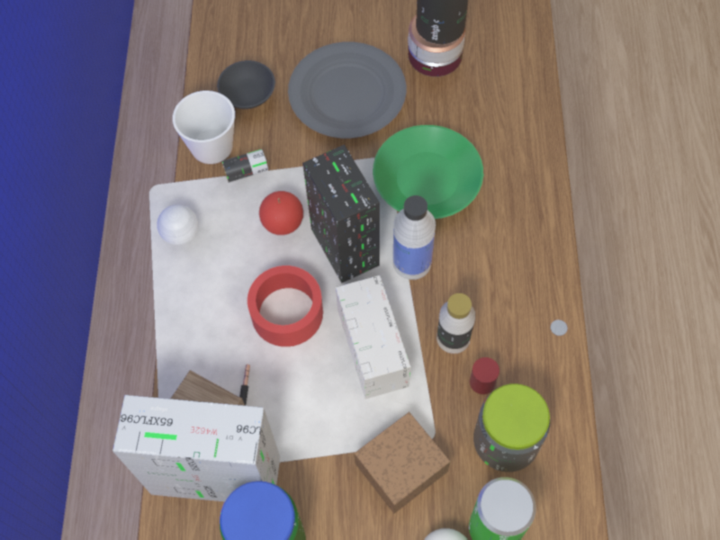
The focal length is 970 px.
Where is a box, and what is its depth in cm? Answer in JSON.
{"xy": [401, 462], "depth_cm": 118.9}
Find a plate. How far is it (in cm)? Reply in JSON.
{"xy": [346, 89], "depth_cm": 149.6}
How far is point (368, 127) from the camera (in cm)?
145.4
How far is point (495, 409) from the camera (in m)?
1.157
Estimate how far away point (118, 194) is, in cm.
227.1
